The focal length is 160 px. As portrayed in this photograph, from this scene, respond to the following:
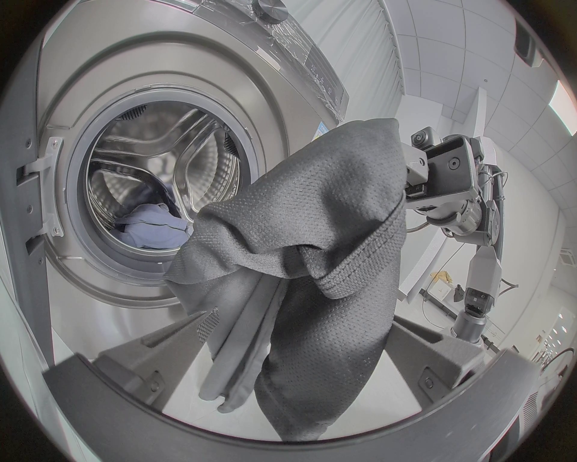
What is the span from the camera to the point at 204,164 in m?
0.46

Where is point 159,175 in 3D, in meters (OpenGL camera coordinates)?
(-0.378, 0.162, -0.362)

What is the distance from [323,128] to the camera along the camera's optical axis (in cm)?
31.8

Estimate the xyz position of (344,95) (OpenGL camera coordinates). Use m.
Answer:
(0.140, 0.335, -0.299)

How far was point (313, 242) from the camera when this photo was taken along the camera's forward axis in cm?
6.7

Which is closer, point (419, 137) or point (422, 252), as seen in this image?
point (419, 137)

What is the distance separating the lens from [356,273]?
0.199ft

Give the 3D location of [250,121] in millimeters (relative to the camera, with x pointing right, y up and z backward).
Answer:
(-63, 179, -221)

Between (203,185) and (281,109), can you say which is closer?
(281,109)

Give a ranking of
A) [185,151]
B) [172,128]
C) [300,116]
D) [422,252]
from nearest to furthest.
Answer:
1. [300,116]
2. [172,128]
3. [185,151]
4. [422,252]

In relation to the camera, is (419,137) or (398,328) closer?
(398,328)

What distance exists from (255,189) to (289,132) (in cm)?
26.6

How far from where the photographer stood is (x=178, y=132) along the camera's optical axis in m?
0.34

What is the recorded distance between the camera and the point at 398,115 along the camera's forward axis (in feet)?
5.97

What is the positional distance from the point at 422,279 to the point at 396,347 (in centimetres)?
194.6

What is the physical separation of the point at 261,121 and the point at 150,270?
33.6 cm

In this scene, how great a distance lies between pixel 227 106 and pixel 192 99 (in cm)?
5.2

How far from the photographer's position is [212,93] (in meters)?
0.16

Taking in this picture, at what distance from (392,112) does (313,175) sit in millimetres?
2876

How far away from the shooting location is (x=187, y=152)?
0.39 m

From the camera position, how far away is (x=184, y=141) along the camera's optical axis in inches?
14.30

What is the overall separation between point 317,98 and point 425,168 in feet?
0.90

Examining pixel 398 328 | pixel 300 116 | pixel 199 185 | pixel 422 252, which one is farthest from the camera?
pixel 422 252
